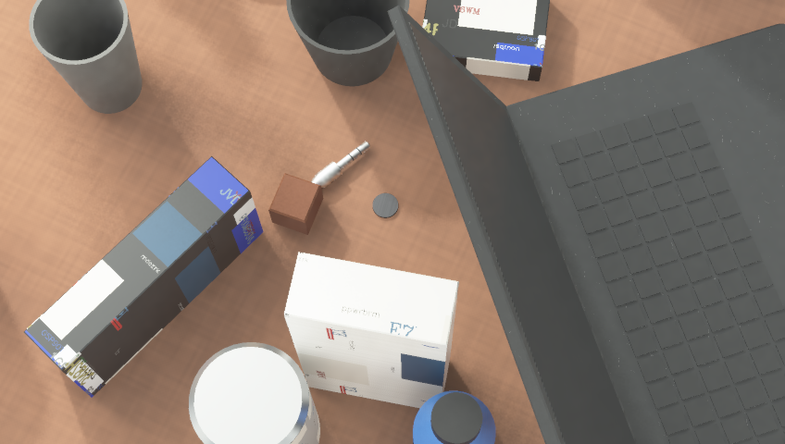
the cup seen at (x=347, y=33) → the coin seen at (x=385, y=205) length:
14.4 centimeters
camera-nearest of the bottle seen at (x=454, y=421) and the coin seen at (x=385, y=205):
the bottle
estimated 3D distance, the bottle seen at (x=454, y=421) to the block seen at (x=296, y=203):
23.6 centimeters
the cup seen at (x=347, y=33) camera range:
98.6 centimeters
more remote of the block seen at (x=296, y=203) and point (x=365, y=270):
the block seen at (x=296, y=203)
